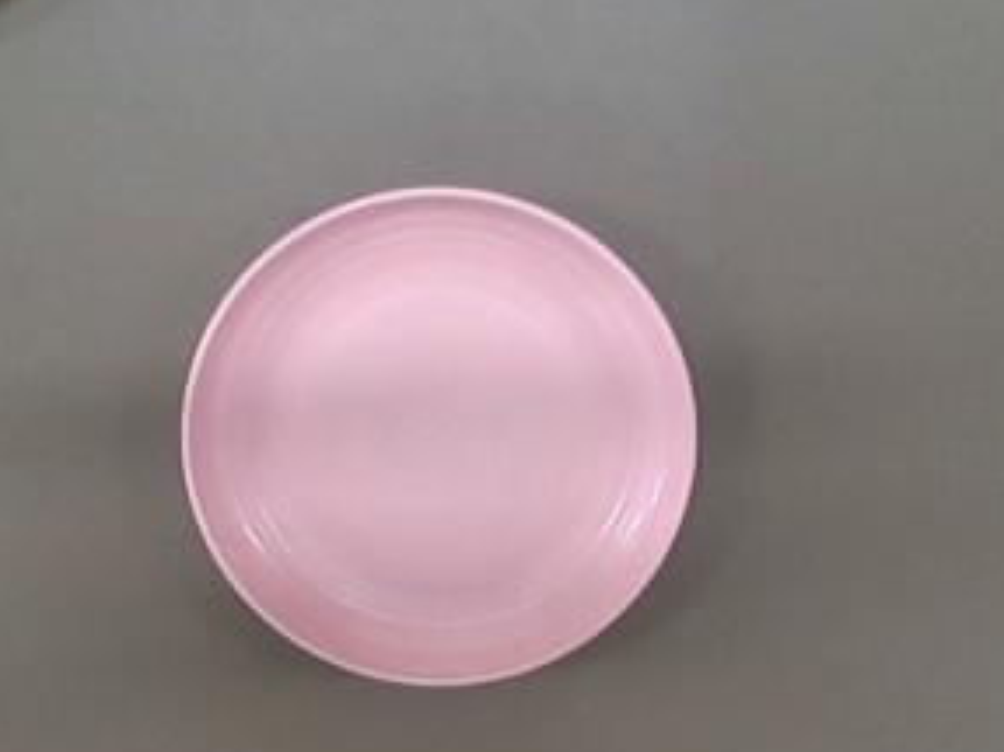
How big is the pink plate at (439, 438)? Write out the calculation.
Physical size ≈ 19.8 cm
Opposite edges: (183, 438), (694, 438)
Size in pixels = 694 - 183 = 511 px
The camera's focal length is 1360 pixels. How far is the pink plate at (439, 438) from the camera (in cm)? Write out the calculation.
Distance = focal length × physical size / size in pixels = 1360 × 19.8 / 511 = 52.7 cm
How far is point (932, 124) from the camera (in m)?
0.52
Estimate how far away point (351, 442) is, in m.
0.55
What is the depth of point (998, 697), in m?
0.57
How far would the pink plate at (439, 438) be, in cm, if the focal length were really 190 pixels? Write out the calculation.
Distance = focal length × physical size / size in pixels = 190 × 19.8 / 511 = 7.4 cm
